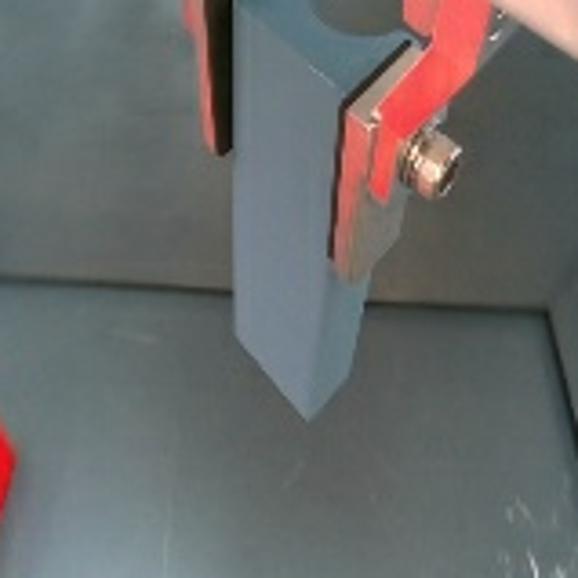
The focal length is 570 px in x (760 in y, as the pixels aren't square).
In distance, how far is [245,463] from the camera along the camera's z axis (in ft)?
1.11

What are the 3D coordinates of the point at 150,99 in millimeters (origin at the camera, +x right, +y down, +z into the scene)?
(-88, -90, 357)

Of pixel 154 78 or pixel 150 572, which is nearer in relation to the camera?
pixel 150 572

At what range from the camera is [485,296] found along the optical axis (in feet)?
1.29

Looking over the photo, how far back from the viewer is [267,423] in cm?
35.0

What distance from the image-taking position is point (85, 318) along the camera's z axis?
37.2cm

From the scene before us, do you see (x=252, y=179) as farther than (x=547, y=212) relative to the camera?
No

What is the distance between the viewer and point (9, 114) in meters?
0.35

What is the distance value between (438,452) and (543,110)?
0.18m

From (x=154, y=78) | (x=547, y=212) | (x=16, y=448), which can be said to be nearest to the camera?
(x=16, y=448)

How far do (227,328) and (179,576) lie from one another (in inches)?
4.82

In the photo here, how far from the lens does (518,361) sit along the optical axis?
386mm

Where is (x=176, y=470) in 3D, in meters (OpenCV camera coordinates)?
(-0.067, 0.080, 0.332)

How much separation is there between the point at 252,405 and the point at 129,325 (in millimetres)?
92

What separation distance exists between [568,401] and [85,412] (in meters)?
0.31

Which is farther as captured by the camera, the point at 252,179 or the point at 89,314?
the point at 89,314

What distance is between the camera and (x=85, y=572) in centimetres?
30.2

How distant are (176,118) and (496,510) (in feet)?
0.87

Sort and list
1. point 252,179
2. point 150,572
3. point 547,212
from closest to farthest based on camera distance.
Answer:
1. point 252,179
2. point 150,572
3. point 547,212

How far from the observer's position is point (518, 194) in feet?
1.25

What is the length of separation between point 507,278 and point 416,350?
0.242 ft

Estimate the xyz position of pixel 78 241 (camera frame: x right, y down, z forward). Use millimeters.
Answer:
(-140, -23, 370)

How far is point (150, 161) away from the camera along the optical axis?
0.36m
